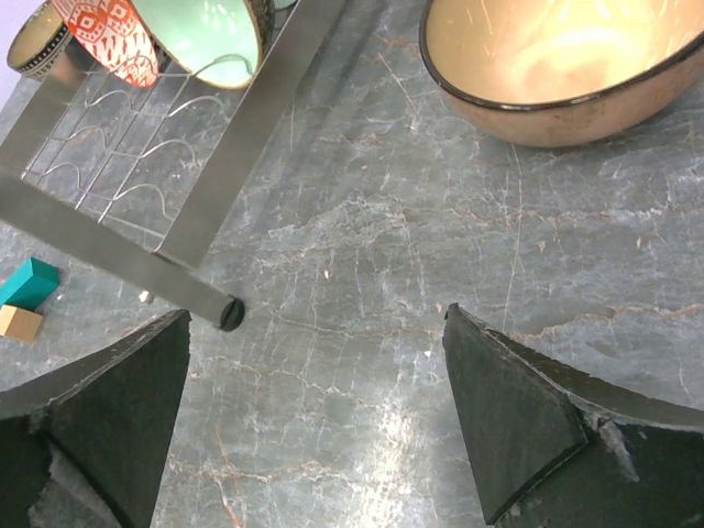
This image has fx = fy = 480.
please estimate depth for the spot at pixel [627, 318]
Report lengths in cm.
20.8 centimetres
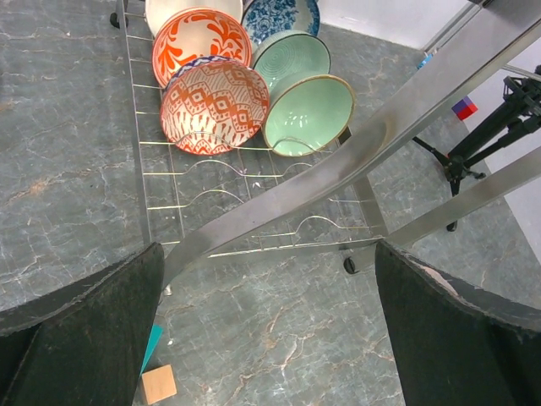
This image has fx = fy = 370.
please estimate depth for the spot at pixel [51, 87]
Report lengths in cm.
41.2 centimetres
